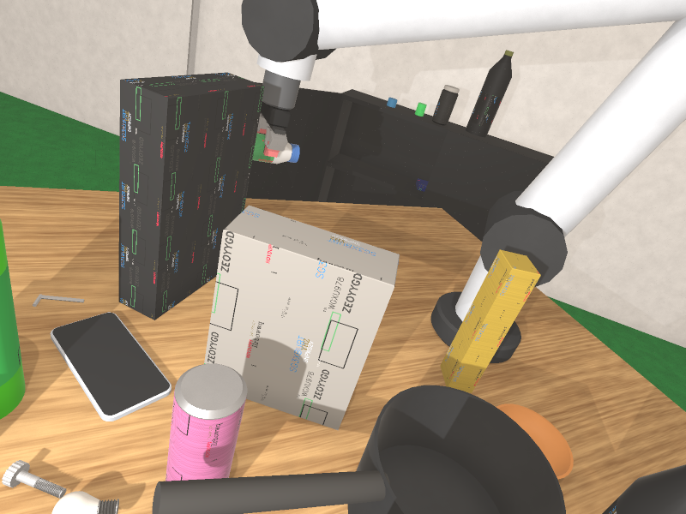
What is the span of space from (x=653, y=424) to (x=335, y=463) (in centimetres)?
49.7

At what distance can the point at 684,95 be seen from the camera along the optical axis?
1.541 feet

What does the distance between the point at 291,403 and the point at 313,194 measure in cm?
152.3

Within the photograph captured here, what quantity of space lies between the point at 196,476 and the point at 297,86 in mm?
529

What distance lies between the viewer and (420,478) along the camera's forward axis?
46.1 centimetres

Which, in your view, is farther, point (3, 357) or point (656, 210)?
point (656, 210)

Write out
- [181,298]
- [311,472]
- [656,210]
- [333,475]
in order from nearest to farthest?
[333,475] < [311,472] < [181,298] < [656,210]

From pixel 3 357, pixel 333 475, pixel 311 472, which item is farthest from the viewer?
pixel 311 472

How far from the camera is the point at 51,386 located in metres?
0.445

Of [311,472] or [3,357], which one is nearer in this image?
[3,357]

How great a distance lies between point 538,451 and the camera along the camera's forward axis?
0.415 meters

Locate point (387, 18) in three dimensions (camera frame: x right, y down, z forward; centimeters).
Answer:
(5.4, -29.4, 54.3)

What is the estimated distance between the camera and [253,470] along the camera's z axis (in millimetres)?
426

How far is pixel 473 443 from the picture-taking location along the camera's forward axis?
1.547ft

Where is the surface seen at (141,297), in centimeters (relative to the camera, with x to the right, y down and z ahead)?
(-25.2, 5.1, 55.0)

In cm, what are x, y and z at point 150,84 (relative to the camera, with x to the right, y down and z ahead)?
(-19.3, -17.4, 44.3)

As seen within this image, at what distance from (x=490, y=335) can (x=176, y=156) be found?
1.377 ft

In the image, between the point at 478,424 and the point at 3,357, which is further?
the point at 478,424

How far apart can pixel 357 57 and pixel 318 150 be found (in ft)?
2.813

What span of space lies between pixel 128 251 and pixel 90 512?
282 millimetres

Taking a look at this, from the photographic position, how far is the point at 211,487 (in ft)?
0.927

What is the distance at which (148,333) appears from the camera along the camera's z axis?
21.18 inches

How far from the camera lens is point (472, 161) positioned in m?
1.699
